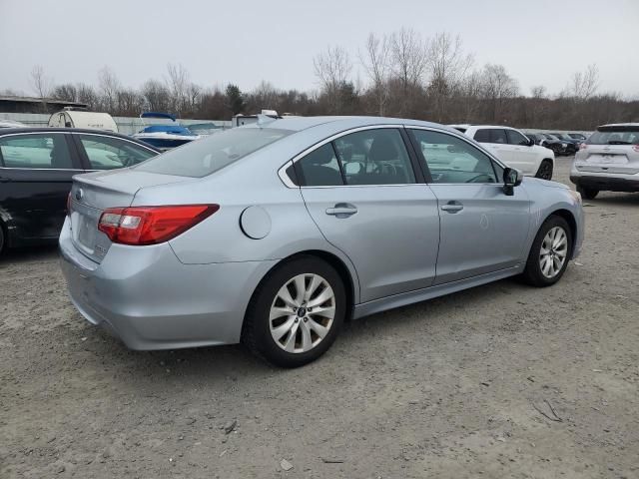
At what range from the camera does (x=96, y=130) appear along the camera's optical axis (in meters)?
6.27

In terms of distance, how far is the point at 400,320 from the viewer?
403 centimetres

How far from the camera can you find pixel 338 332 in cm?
341

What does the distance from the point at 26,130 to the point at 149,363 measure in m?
3.91

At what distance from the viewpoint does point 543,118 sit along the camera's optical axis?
7012cm

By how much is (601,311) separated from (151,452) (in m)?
3.65

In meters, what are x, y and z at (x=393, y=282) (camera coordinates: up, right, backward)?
(-0.30, 0.52, -3.56)

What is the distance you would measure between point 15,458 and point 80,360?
1.00 m

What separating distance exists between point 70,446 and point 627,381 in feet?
10.2

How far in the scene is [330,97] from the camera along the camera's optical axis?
135ft

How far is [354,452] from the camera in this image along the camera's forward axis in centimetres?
242

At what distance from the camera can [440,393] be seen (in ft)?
9.65

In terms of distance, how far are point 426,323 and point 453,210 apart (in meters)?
0.90

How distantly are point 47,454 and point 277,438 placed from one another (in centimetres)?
107

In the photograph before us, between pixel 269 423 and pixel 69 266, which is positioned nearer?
pixel 269 423

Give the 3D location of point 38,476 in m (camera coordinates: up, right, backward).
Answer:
(-1.04, -1.23, -2.24)

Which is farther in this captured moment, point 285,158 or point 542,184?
point 542,184

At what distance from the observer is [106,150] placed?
6160 millimetres

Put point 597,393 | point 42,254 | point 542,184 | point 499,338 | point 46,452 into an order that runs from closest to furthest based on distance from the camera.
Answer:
point 46,452
point 597,393
point 499,338
point 542,184
point 42,254

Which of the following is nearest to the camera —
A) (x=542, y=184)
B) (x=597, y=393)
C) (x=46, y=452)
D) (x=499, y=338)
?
(x=46, y=452)

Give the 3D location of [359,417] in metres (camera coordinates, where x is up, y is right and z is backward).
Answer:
(-0.94, 0.21, -2.70)

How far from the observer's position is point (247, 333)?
299 centimetres
